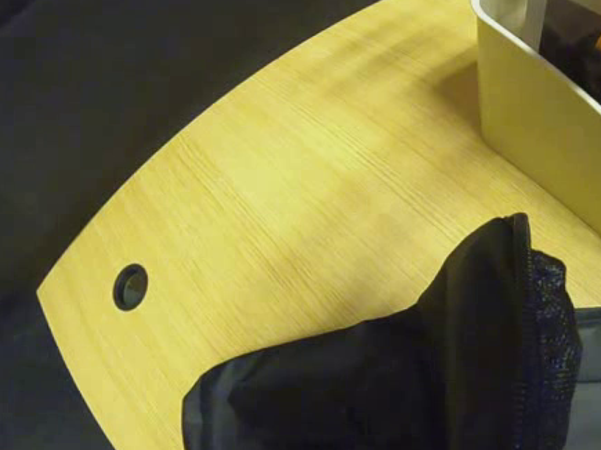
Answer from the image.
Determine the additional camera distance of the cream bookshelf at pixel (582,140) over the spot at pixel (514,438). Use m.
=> 0.160
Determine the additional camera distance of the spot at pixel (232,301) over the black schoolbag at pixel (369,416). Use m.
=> 0.107
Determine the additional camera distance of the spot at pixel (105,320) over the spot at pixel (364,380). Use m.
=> 0.137
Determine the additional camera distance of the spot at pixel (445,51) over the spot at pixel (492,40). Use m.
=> 0.191
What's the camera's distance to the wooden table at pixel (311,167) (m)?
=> 0.426
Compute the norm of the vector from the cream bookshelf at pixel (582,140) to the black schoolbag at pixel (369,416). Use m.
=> 0.267
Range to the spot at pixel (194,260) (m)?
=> 0.426
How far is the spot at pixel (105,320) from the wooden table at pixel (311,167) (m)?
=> 0.279
